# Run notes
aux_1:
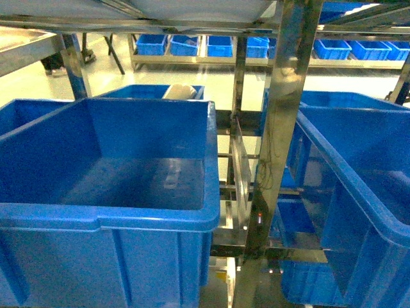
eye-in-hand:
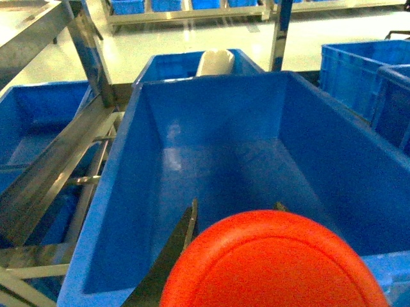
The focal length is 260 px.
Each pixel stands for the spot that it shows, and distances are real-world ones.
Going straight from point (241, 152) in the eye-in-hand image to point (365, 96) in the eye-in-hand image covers 444 mm.
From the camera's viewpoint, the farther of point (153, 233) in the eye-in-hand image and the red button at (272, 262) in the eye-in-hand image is point (153, 233) in the eye-in-hand image.
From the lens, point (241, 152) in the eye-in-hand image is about 620 mm away.
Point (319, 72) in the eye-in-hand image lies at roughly 1026 mm from the camera.
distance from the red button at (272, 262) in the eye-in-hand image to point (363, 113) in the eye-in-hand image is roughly 860 mm
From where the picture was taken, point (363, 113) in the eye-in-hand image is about 778 mm away.
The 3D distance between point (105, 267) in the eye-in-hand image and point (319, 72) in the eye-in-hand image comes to 1056 mm.
